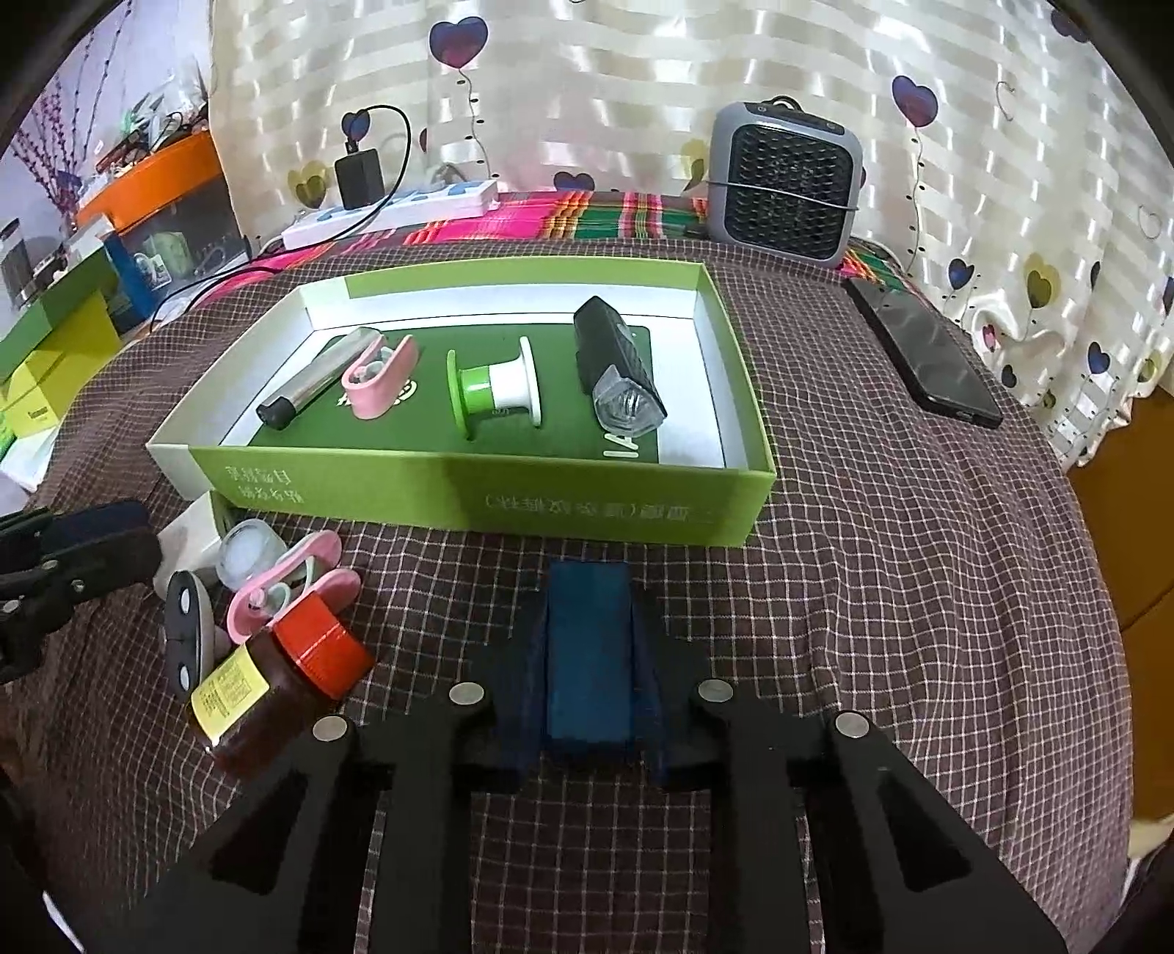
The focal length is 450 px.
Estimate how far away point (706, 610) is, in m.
0.126
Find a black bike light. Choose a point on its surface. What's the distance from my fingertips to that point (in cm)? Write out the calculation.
Where the fingertips would meet: at (588, 616), depth ≈ 12.9 cm
Black bike light: at (616, 366), depth ≈ 15.3 cm
Forward = object depth - fingertip depth = 15.3 - 12.9 = 2.4 cm
Right of the fingertips ≈ 1.0 cm
Down from the fingertips ≈ -8.0 cm
Total distance = sqrt(forward^2 + right^2 + down^2) = sqrt(2.4^2 + 1.0^2 + (-8.0)^2) = 8.4 cm
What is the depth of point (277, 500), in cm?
13.7
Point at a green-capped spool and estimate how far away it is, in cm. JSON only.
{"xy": [483, 393], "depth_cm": 15.5}
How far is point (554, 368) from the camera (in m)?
0.197
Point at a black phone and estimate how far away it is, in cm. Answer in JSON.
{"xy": [925, 351], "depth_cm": 21.7}
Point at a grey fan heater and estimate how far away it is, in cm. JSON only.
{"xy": [786, 185], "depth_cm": 24.7}
